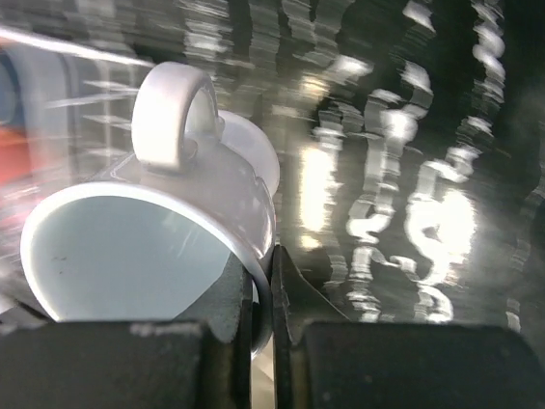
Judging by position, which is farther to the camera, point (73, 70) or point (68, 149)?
point (68, 149)

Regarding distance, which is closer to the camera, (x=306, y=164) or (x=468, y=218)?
(x=468, y=218)

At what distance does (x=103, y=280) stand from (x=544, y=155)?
23.9 cm

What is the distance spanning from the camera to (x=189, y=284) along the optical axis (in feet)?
0.562

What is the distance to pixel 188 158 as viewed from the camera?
123 mm

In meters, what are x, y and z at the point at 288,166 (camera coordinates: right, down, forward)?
(0.013, -0.029, 0.293)

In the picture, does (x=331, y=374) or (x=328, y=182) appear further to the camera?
(x=328, y=182)

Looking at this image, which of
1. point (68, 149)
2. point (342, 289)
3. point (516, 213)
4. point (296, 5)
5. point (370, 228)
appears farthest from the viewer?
point (68, 149)

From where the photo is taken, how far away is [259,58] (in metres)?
0.277

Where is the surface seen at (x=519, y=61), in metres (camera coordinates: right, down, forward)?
(0.136, -0.079, 0.206)

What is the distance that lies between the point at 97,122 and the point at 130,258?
0.774 ft

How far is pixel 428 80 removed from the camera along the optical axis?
0.230m

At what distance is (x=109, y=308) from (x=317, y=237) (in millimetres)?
180

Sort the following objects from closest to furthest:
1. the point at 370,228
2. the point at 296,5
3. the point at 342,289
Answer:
1. the point at 296,5
2. the point at 370,228
3. the point at 342,289

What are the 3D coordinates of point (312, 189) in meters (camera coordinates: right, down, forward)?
(0.030, -0.011, 0.290)

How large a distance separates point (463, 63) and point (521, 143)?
0.187 feet

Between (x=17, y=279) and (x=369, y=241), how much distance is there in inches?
20.18

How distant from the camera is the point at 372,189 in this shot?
26.8 cm

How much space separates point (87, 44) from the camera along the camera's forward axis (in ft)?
1.153

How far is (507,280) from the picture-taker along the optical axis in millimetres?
244

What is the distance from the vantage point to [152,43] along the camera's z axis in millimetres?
317

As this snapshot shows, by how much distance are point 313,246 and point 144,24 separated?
0.234m

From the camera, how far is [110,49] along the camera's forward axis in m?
0.340
